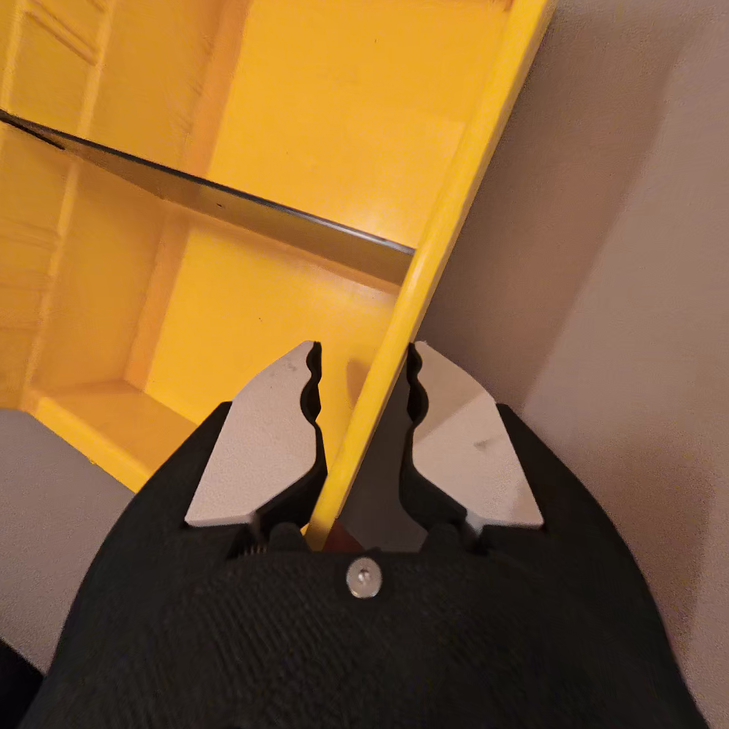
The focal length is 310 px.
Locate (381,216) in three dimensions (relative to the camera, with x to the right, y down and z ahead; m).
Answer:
(0.009, -0.076, 0.157)

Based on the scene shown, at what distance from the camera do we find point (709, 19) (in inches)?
4.69

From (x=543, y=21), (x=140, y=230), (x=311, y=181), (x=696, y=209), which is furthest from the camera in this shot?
(x=140, y=230)

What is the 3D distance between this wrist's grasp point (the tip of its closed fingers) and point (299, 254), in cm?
7.2

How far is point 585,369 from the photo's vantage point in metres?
0.137

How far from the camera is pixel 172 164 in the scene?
0.192 meters

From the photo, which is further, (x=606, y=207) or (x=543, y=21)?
(x=606, y=207)

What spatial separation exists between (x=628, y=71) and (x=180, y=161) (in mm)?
237

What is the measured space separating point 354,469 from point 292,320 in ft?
0.370

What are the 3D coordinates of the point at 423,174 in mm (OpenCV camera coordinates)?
(29, -94, 151)

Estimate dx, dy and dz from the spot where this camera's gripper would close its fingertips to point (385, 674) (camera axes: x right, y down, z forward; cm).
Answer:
(0.3, 4.9, -10.4)

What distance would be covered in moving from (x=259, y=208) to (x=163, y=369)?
15.1cm

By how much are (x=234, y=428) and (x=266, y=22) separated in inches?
9.10

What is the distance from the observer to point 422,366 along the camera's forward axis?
10.9 cm

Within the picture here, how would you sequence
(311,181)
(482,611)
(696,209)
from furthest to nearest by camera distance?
(311,181) > (696,209) > (482,611)

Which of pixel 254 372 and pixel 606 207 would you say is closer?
pixel 606 207

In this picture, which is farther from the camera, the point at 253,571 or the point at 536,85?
the point at 536,85

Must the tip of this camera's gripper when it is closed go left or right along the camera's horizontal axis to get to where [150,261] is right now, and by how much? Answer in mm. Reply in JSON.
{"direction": "left", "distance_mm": 143}

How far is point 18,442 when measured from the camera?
274 mm

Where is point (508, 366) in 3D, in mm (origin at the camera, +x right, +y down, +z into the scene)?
(69, 1, 147)

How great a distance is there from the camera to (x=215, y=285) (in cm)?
19.4

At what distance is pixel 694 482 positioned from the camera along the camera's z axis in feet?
0.415

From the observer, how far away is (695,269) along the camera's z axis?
0.124m

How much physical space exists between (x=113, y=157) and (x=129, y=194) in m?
0.067

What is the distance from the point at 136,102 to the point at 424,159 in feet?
0.525

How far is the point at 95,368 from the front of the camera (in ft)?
0.664

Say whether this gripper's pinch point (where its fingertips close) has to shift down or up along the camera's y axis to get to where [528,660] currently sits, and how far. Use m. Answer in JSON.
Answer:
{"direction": "down", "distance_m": 0.048}
